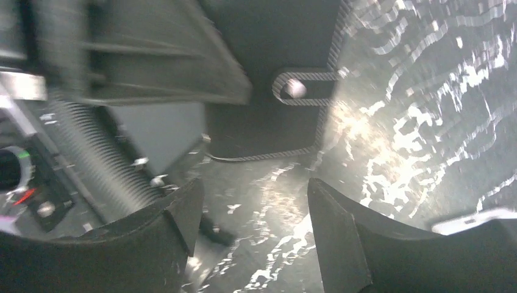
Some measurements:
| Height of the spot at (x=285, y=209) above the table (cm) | 0.0 |
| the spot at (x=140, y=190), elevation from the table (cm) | 3.6 |
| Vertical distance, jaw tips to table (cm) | 14.6 |
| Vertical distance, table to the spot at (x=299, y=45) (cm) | 15.3 |
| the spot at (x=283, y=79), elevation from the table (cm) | 14.6 |
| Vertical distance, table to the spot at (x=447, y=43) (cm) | 0.0 |
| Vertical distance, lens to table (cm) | 29.0 |
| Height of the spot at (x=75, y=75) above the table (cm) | 21.5 |
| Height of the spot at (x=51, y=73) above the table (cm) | 21.9 |
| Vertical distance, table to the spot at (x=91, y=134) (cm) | 4.0 |
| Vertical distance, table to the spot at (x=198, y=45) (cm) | 18.0 |
